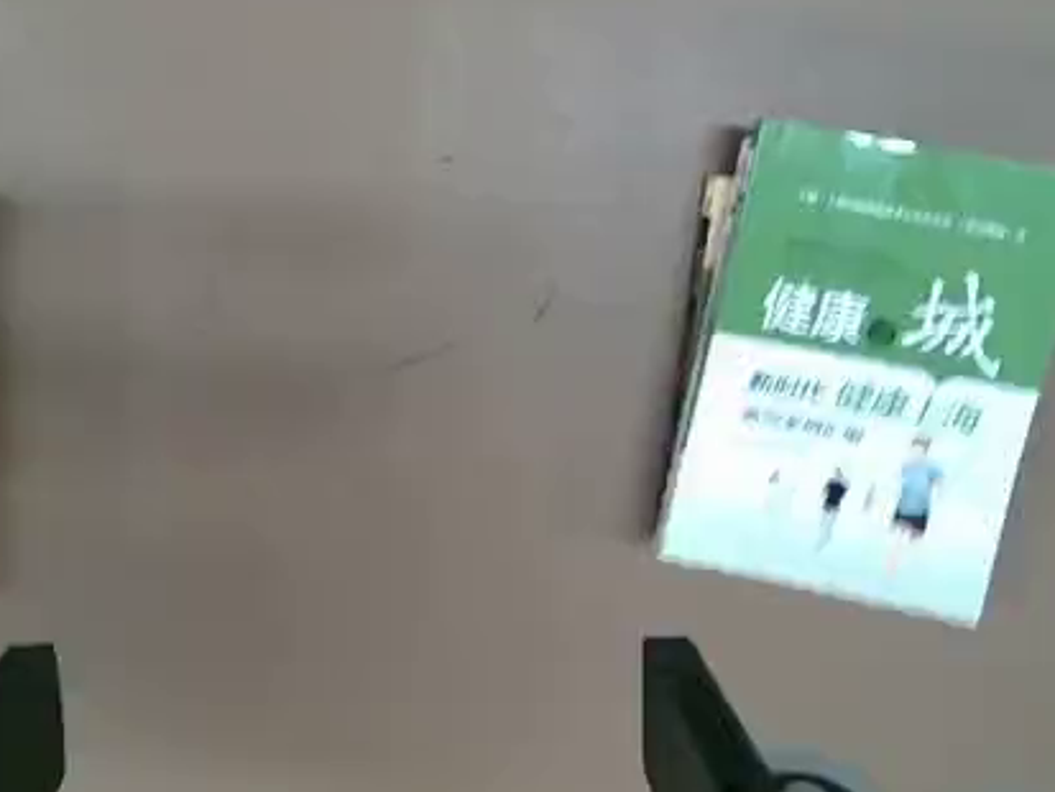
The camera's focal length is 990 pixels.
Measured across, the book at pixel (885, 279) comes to 0.18 meters.
